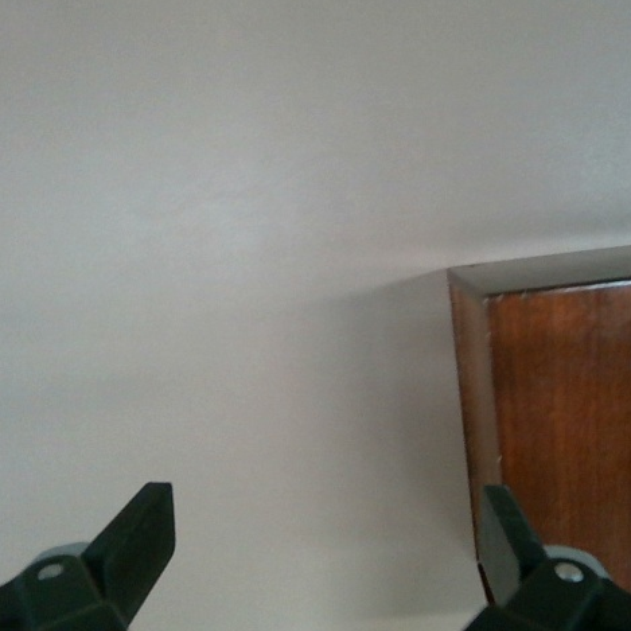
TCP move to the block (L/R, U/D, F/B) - right: 7 inches / up: 0 inches / forward: 7 inches
